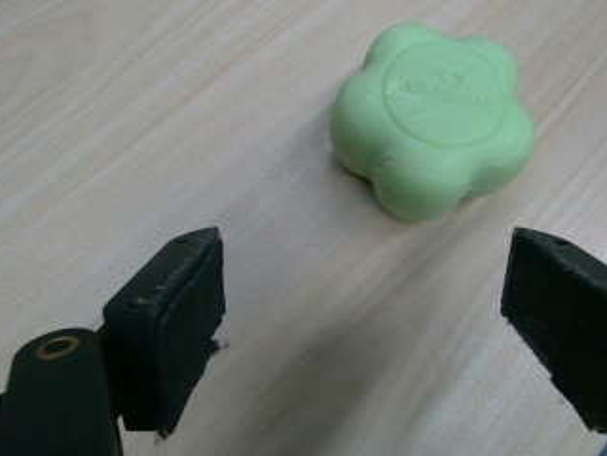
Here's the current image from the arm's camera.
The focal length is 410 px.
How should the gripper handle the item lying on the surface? It should close its jaws gently and evenly on opposite sides of the item, as its smooth surface may slip.
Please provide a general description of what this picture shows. The picture shows a light green, flower-shaped object resembling a bar of soap on a pale wood-grain surface, with the two black jaws of a gripper in the foreground.
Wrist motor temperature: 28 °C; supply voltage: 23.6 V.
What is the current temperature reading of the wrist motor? The wrist motor temperature is 28 °C.
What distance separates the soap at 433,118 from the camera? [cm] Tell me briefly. Roughly 12.1 centimetres from the viewpoint.
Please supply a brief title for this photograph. Green Flower-Shaped Object Before Gripper
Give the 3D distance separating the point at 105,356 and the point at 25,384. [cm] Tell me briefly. Around 1.1 centimetres.
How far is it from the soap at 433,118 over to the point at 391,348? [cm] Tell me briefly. Close to 7.5 centimetres.
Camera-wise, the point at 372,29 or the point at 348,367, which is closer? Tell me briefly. the point at 348,367
